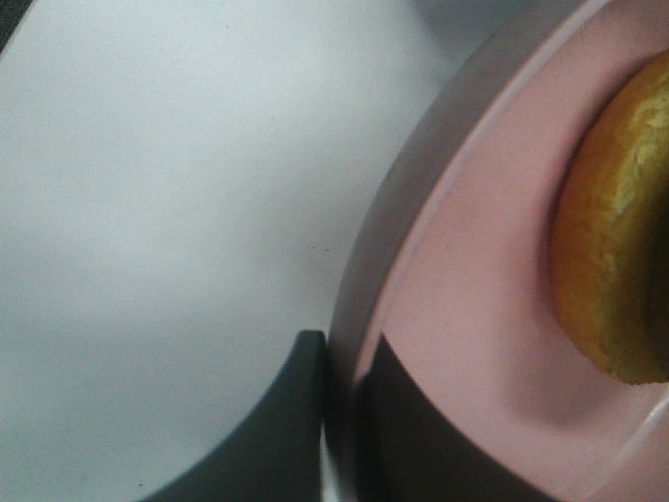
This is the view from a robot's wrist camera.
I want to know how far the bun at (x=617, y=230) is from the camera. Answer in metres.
It's 0.131 m away.
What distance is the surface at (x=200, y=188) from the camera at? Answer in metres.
Close to 0.200 m.
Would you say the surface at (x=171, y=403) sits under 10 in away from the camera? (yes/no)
Yes.
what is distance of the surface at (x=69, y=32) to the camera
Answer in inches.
About 6.7 in.
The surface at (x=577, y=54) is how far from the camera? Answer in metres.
The camera is 0.122 m from the surface at (x=577, y=54).
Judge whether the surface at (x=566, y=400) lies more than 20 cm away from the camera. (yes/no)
No.
